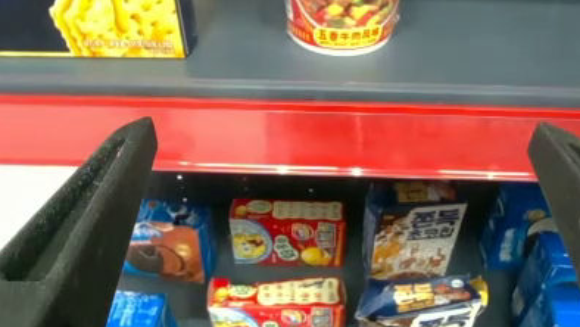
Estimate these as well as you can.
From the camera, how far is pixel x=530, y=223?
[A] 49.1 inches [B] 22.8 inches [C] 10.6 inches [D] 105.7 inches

B

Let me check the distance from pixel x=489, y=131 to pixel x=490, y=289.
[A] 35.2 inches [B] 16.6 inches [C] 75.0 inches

B

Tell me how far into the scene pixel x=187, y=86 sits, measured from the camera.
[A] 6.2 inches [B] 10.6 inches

B

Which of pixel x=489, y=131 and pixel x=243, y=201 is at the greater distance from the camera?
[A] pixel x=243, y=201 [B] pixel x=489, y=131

A

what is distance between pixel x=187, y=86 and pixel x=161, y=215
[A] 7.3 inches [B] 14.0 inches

B

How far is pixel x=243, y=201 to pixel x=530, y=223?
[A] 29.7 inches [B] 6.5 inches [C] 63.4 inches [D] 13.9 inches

D

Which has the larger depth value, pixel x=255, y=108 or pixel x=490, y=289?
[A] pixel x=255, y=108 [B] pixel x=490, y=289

B

